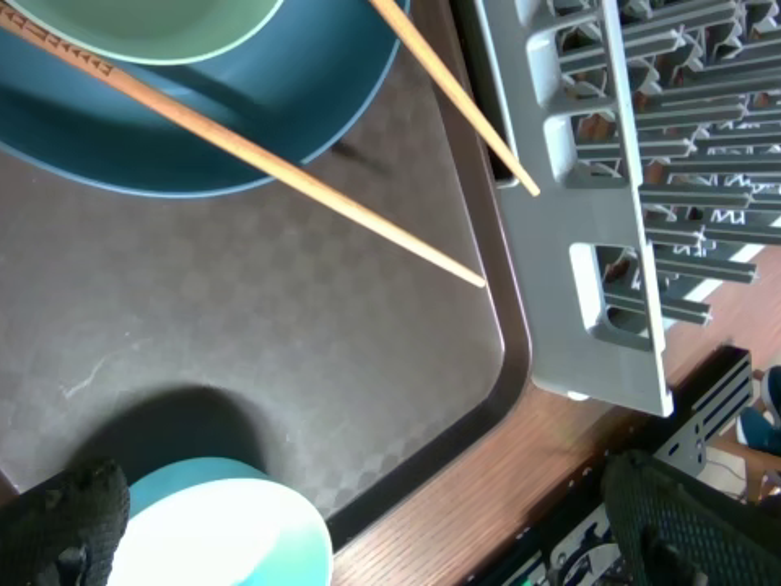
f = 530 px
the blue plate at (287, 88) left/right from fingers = 1.3 inches to the left
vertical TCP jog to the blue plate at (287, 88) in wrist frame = 2.0 inches up
